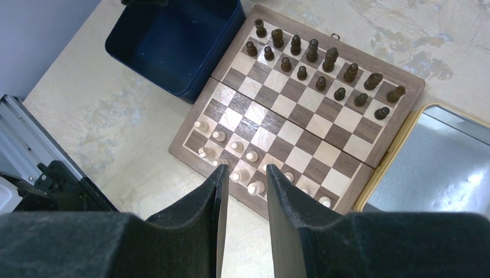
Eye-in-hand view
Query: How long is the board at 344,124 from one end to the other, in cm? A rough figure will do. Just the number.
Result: 28
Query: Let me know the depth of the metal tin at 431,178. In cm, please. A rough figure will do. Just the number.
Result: 36
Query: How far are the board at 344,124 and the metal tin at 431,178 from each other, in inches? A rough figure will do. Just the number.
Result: 6
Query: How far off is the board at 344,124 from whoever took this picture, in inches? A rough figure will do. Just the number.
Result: 14
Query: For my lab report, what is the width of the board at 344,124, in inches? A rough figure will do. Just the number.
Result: 6
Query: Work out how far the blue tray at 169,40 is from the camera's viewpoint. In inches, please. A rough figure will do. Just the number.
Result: 18
